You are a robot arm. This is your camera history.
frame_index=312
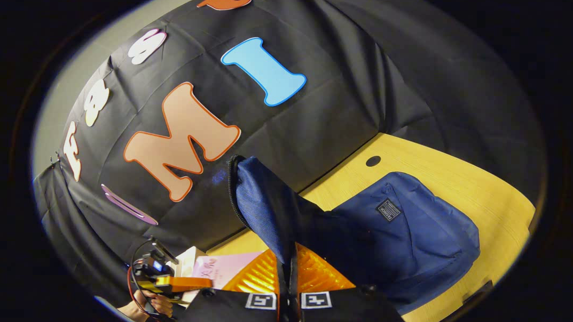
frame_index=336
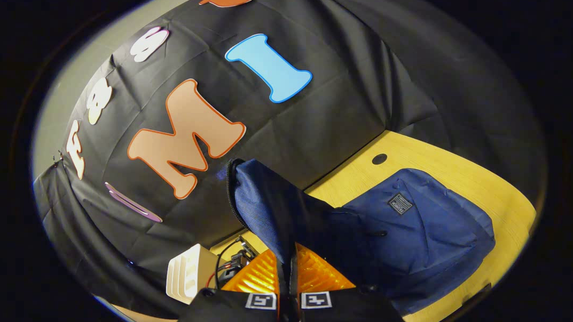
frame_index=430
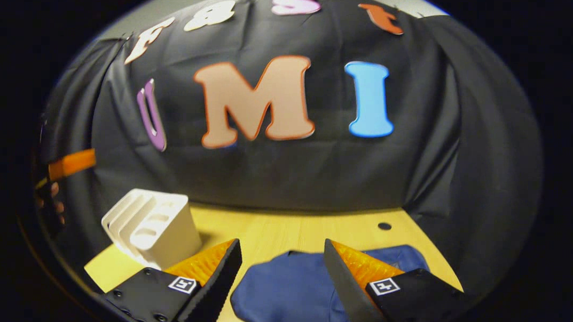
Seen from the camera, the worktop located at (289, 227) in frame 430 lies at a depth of 41.5 centimeters.
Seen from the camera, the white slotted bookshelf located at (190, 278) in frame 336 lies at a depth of 27.4 centimeters.
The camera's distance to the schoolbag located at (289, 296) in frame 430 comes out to 19.2 centimeters.
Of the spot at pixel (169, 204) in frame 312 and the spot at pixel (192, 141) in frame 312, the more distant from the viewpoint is the spot at pixel (169, 204) in frame 312.
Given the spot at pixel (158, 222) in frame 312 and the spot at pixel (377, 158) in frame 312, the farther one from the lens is the spot at pixel (158, 222) in frame 312.
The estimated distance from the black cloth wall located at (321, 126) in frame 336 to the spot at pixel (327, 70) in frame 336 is 14.4 centimeters.
